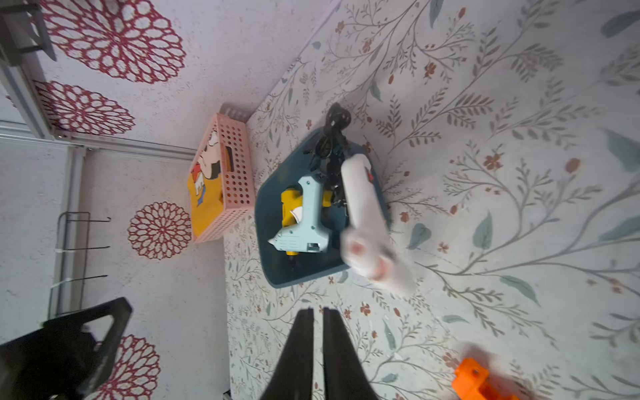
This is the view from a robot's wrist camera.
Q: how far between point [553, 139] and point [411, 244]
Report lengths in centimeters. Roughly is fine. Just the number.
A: 15
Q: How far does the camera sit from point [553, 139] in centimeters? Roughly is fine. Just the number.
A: 17
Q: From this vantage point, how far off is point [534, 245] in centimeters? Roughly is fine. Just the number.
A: 18
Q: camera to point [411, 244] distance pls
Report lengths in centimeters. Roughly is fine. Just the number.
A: 26
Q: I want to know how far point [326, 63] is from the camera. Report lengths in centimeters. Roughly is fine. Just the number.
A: 38
